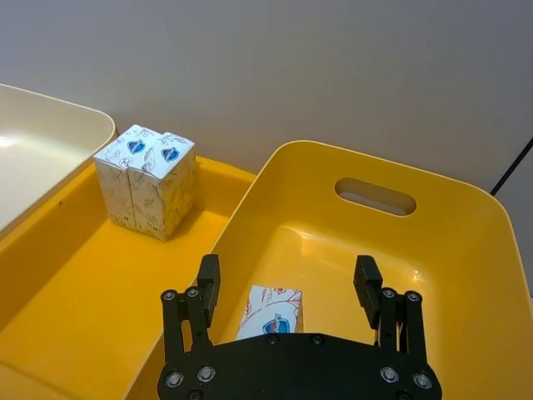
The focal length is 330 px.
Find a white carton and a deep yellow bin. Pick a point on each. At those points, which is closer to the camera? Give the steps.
White carton: at (271, 312), depth ≈ 20.7 cm
Deep yellow bin: at (466, 251), depth ≈ 30.1 cm
Comparison: 20.7 < 30.1
Closer: white carton
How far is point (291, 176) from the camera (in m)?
0.334
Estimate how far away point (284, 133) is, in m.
0.322
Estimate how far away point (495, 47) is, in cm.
21.6
